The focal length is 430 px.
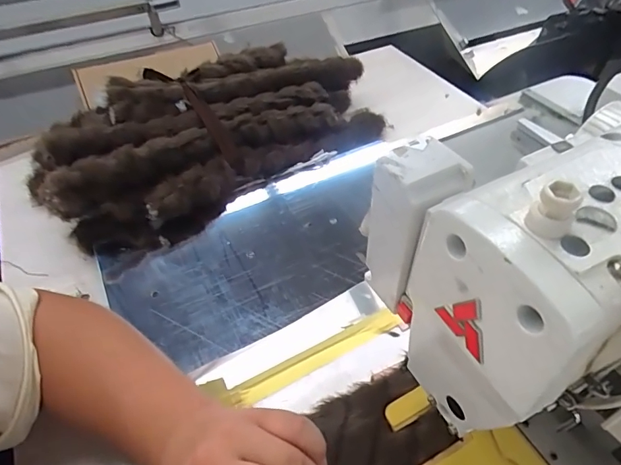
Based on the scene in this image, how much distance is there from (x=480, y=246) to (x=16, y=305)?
38.9 centimetres

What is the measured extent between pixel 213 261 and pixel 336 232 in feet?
0.531

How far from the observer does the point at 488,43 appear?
131.7cm

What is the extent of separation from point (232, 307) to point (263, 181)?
22.9 centimetres

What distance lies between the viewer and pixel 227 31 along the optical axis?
1.185 metres

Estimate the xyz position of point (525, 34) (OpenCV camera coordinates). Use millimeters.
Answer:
(658, -605, 1322)

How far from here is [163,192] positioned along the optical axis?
559 mm

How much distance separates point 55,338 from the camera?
0.372 meters

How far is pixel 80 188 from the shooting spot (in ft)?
1.696

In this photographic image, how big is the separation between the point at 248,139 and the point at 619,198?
0.491 meters

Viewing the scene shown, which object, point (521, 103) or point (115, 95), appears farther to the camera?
point (521, 103)

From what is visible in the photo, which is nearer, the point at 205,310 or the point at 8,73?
the point at 205,310

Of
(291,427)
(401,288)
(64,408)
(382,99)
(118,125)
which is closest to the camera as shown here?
(291,427)

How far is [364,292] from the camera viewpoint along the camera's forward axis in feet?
1.663

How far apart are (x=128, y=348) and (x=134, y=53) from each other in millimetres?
910

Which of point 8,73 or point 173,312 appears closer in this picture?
point 173,312

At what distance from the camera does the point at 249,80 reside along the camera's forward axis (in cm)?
65.6

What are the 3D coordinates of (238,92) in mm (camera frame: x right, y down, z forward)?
(-108, -211, 651)

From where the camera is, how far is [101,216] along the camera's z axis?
57.1 cm

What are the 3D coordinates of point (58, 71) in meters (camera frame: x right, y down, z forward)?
(-0.589, -0.377, 1.011)

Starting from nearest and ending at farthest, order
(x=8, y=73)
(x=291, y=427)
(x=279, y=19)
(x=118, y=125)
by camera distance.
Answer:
(x=291, y=427) < (x=118, y=125) < (x=8, y=73) < (x=279, y=19)

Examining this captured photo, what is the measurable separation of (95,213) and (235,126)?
8.75 inches

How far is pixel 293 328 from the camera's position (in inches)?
18.66
